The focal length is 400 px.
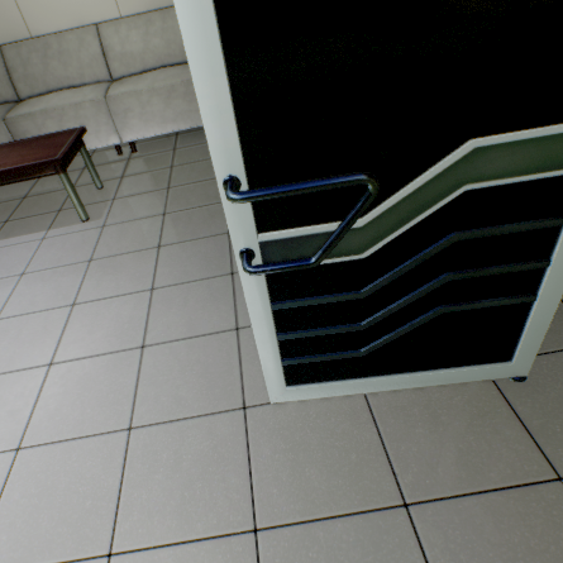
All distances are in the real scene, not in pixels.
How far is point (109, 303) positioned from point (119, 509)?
132cm

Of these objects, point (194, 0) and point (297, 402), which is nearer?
point (194, 0)

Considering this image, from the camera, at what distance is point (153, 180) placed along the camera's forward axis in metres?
3.85

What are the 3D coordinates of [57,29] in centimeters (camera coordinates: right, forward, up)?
(-243, 455, 267)

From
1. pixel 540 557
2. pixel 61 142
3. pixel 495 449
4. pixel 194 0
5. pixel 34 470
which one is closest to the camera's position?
pixel 194 0

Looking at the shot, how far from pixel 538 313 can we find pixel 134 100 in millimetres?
4137

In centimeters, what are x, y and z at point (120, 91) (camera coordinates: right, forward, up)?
(-163, 421, 187)

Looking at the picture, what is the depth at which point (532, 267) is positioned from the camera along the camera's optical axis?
1311 millimetres

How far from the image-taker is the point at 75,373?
194cm

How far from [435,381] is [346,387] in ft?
1.16

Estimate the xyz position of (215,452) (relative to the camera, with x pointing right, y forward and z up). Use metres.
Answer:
(-0.26, 1.50, -0.67)

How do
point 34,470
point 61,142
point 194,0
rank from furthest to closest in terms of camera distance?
1. point 61,142
2. point 34,470
3. point 194,0

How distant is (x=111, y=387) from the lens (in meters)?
1.84

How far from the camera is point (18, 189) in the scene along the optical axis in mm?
4212

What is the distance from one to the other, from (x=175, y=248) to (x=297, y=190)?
196cm

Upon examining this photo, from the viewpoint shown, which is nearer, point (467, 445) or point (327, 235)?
point (327, 235)

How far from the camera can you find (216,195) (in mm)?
3381

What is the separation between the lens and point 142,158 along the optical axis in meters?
4.38

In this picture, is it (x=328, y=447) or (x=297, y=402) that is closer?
(x=328, y=447)

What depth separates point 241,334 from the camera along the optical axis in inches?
79.6

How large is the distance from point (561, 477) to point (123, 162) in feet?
14.5

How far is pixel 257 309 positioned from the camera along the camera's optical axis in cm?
134

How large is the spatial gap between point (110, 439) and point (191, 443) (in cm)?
36
